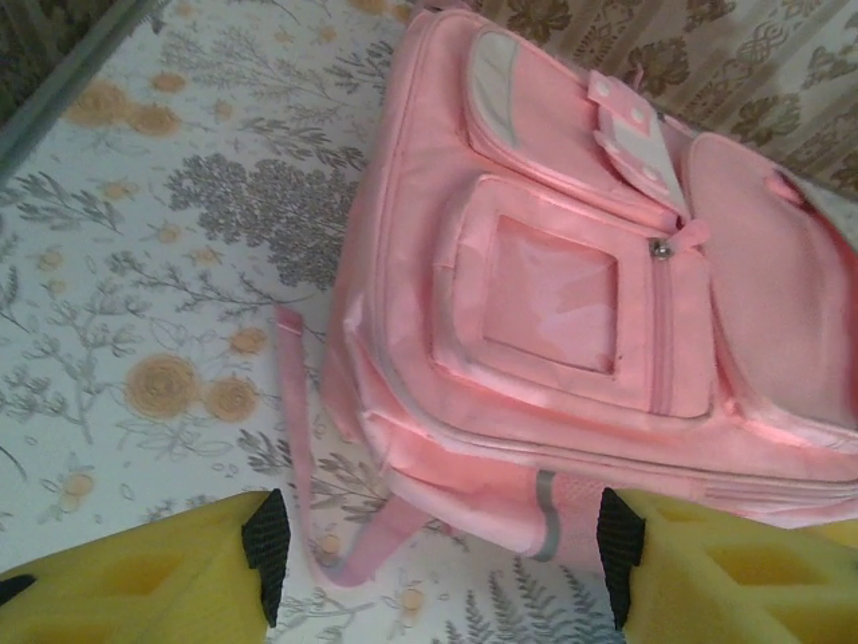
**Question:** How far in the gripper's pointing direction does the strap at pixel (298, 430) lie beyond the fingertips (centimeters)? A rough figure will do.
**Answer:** about 19 centimeters

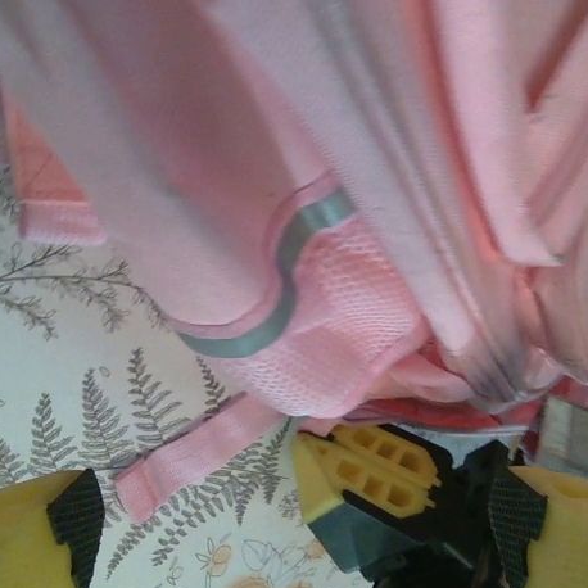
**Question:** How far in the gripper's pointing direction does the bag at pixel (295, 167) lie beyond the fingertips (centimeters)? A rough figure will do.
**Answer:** about 5 centimeters

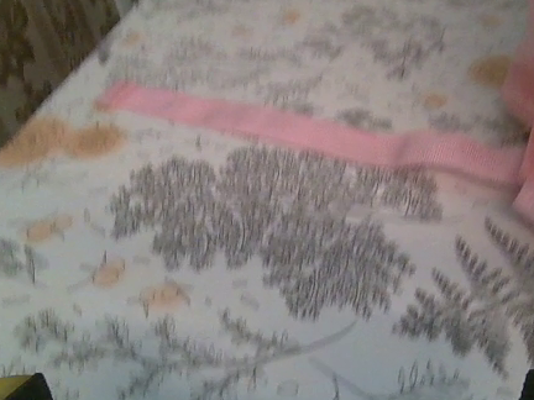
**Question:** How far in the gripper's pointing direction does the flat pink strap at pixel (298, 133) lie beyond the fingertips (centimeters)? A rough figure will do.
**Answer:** about 19 centimeters

